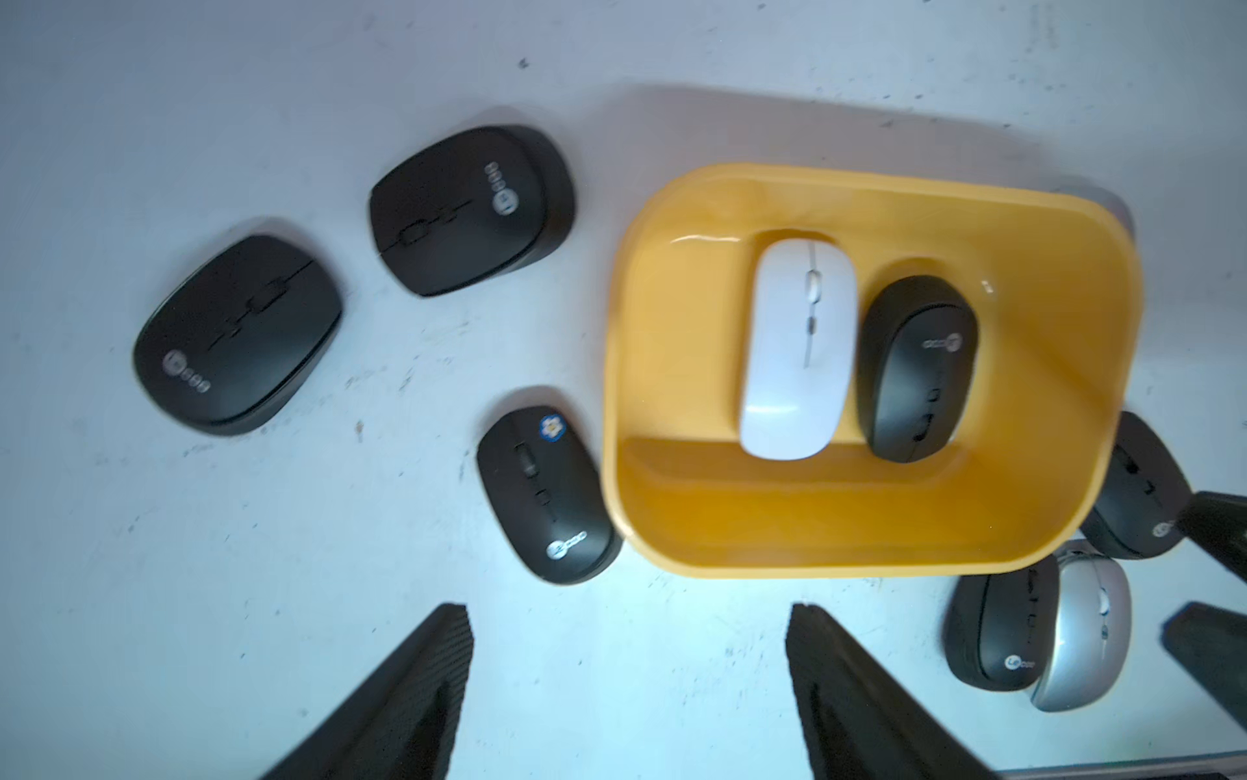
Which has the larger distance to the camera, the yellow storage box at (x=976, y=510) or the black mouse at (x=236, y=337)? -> the yellow storage box
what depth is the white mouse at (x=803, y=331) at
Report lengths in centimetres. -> 22.1 centimetres
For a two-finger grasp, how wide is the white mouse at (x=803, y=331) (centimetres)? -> 5.6 centimetres
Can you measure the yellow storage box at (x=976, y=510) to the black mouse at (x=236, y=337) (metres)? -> 0.380 metres
